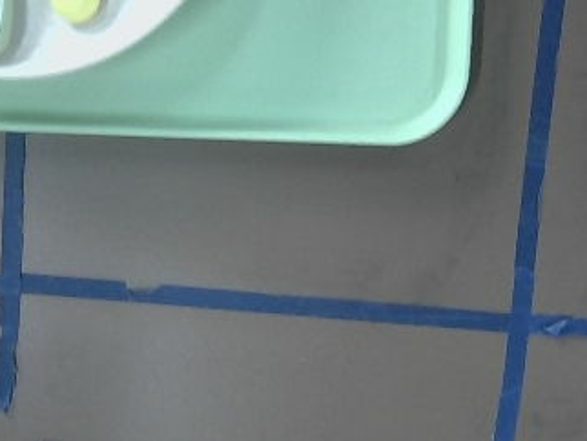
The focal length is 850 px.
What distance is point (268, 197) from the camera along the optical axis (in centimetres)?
39.7

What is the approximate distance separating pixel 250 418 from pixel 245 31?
0.18m

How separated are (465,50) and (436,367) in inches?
5.89

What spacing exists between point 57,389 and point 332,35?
0.21 metres

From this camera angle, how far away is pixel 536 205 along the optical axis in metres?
0.39

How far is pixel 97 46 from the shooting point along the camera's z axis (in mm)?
372

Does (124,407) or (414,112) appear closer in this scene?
(414,112)

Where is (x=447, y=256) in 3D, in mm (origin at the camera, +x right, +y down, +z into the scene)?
(73, 17, 397)

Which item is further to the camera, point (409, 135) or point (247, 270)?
point (247, 270)

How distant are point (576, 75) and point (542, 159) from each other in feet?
0.14

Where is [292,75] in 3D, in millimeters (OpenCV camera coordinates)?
(0, -66, 387)

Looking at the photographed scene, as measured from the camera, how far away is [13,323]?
1.339ft

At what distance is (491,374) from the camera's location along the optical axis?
0.40 metres

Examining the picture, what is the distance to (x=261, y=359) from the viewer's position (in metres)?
0.41

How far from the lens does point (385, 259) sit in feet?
1.31

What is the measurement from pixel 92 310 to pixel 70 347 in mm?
21

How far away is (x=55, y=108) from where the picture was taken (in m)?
0.39

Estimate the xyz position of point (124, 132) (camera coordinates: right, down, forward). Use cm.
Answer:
(-7.4, -3.9, 38.1)

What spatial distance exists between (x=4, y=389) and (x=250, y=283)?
0.423 ft

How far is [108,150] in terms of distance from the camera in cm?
39.8

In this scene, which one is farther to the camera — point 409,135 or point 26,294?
point 26,294
